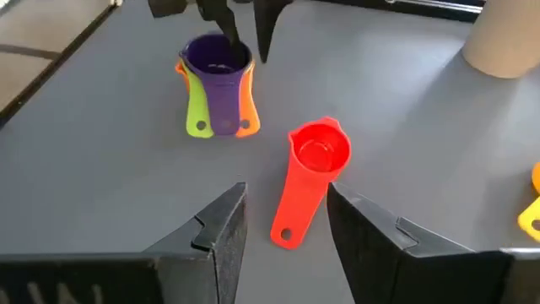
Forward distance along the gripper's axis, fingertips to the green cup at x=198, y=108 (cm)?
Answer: 20.5 cm.
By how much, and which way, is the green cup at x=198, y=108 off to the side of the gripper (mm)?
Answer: 89 mm to the left.
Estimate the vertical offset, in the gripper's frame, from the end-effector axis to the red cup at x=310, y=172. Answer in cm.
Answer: 6.1 cm down.
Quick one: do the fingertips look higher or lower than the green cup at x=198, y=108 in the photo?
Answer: Lower.
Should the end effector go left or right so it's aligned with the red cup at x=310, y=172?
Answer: Right.
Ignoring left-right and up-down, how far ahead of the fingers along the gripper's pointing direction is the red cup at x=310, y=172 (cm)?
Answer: 15.5 cm.
